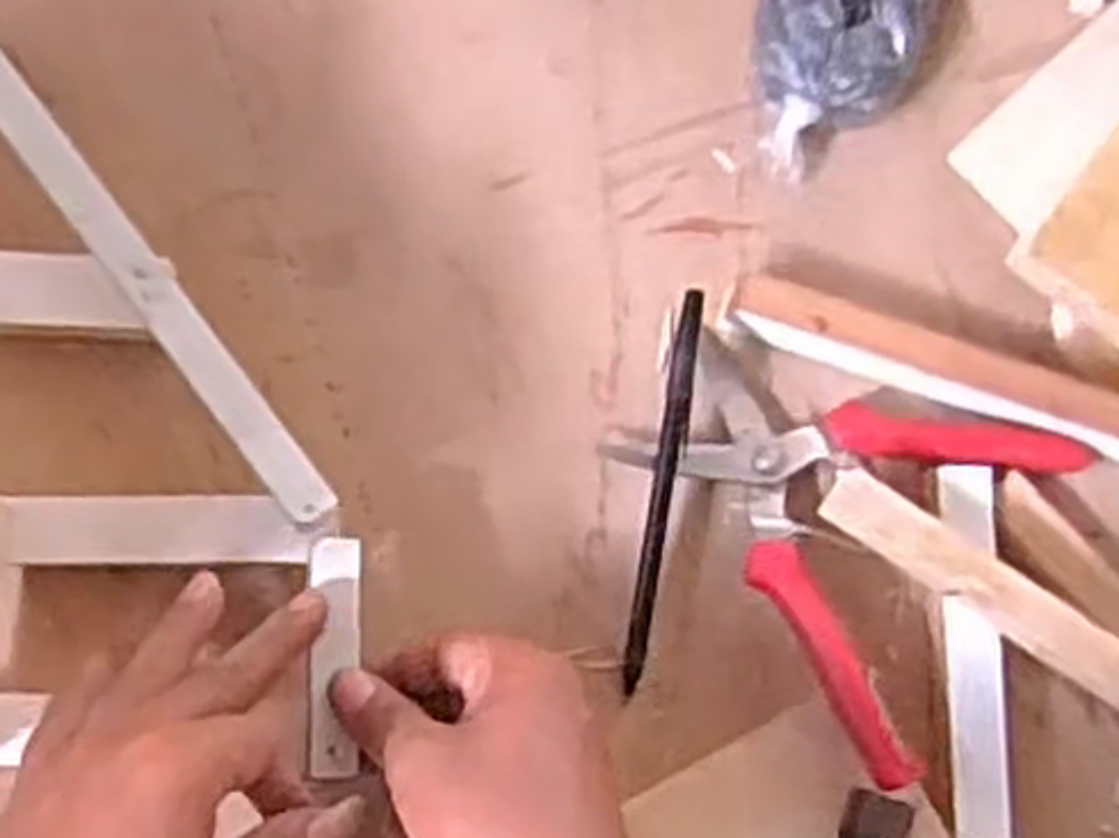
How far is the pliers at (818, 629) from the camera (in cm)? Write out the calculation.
Opposite edges: (679, 307), (1083, 470)
Physical span across the line of sight ≈ 16.4 cm
Span in the image = √((1083 - 679)² + (470 - 307)²) = 436 px
Focal length ≈ 1560 px
Depth = focal length × physical span / span in the image = 1560 × 16.4 / 436 = 58.7 cm
